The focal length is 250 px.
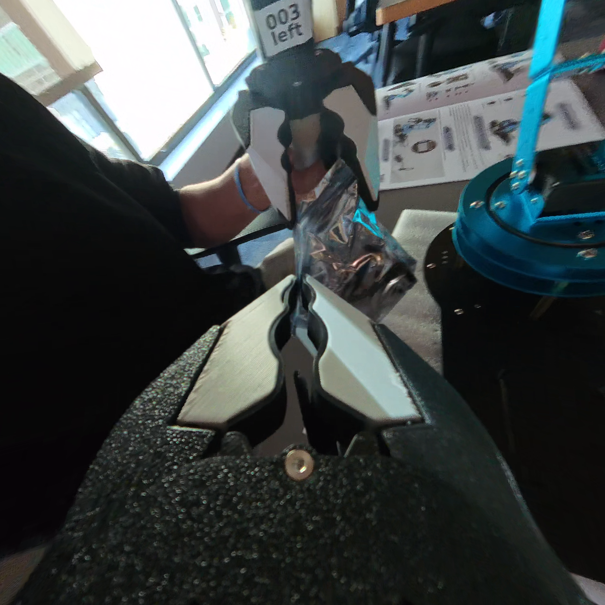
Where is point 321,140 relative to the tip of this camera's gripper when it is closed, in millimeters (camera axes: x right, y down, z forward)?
(16, -113, 48)

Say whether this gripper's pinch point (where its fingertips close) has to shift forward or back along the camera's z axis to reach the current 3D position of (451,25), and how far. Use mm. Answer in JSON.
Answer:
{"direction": "forward", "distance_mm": 996}

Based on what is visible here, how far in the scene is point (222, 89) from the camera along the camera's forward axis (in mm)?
2348

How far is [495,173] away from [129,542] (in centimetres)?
28.1

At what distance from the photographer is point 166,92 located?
75.39 inches

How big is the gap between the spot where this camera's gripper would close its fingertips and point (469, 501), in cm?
12.1

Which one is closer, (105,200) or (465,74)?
(105,200)

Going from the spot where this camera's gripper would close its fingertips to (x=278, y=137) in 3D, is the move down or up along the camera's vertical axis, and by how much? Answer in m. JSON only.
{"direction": "up", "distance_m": 0.090}

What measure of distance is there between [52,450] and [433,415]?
11.85 inches

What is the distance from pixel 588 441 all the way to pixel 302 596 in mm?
214

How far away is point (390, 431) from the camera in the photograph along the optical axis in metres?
0.061

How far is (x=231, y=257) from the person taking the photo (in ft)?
1.877

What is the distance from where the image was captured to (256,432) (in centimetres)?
7.1

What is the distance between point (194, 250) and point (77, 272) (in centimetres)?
29.1

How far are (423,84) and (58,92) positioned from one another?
1.562 meters

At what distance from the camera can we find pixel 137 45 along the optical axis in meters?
1.699

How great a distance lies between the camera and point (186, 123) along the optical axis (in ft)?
6.530

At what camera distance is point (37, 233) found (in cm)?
21.2

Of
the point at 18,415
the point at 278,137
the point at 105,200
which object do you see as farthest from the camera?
the point at 105,200

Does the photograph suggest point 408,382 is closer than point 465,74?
Yes

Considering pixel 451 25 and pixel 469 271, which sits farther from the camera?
pixel 451 25

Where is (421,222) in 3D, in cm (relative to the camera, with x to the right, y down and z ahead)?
(14.0, -9.4, 29.9)

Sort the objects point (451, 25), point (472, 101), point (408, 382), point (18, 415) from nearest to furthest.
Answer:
point (408, 382)
point (18, 415)
point (472, 101)
point (451, 25)

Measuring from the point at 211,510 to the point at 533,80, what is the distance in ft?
0.861

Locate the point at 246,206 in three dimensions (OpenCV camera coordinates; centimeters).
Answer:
(-7.5, -12.7, 33.6)

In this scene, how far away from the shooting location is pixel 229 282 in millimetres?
440

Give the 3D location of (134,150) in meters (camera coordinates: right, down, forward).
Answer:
(-1.087, -0.983, 1.644)
